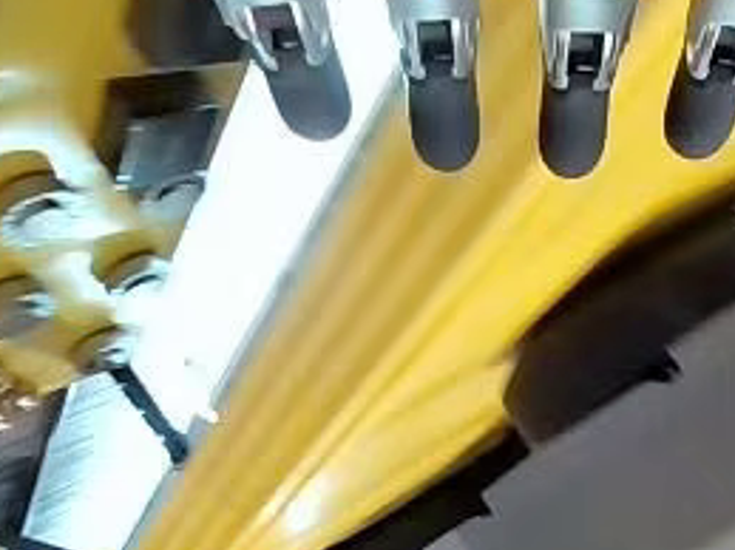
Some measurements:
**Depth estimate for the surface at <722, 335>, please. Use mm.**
~1031 millimetres.

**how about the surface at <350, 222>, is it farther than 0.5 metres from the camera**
No.

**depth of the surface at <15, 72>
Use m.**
~0.796 metres.

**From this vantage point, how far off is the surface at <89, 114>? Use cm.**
~87.6 centimetres.

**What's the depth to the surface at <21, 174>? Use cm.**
~89.5 centimetres.

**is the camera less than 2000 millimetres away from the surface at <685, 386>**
Yes.

